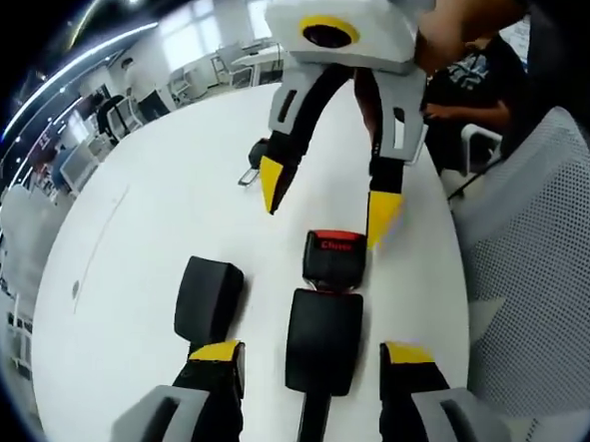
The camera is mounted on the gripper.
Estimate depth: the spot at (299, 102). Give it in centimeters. 13.2 centimeters
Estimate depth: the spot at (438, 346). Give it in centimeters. 11.9 centimeters
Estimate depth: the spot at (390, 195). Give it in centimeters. 12.8 centimeters
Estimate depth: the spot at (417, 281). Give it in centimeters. 15.7 centimeters
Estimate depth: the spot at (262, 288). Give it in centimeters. 17.9 centimeters
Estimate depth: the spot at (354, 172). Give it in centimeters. 25.1 centimeters
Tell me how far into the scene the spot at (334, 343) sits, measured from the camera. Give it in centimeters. 11.7 centimeters
